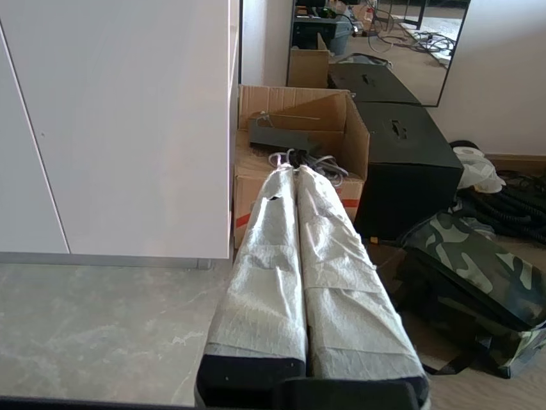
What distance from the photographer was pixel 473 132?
144.3cm

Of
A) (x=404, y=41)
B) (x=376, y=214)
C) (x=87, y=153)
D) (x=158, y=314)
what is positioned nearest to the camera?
(x=87, y=153)

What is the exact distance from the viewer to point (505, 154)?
4.932 ft

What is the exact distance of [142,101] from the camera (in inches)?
27.13

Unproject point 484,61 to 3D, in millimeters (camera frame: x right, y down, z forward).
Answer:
(647, -440, 1287)

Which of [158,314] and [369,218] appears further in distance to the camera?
[369,218]

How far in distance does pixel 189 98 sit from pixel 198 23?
0.407 ft

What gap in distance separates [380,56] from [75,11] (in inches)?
36.33

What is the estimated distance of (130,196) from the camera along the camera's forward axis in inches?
31.95

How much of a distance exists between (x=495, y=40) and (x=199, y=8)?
1.025 metres

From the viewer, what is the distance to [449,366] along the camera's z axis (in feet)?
2.741

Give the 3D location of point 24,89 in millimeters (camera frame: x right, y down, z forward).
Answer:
(-417, -194, 670)

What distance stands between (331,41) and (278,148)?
426mm

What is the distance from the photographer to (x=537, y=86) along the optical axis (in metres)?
1.346

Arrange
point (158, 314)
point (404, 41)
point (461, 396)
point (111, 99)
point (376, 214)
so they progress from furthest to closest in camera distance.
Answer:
point (404, 41) > point (376, 214) > point (158, 314) > point (461, 396) > point (111, 99)

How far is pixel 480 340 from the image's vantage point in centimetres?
81.0

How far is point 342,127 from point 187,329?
2.214 feet

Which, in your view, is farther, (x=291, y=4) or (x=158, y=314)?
(x=291, y=4)

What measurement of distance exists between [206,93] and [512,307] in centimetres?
68.6

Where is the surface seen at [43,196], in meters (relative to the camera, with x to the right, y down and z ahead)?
(-0.460, -0.016, 0.804)

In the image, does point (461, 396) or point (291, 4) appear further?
point (291, 4)

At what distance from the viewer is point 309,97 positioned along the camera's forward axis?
3.675 feet

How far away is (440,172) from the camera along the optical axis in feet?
3.406
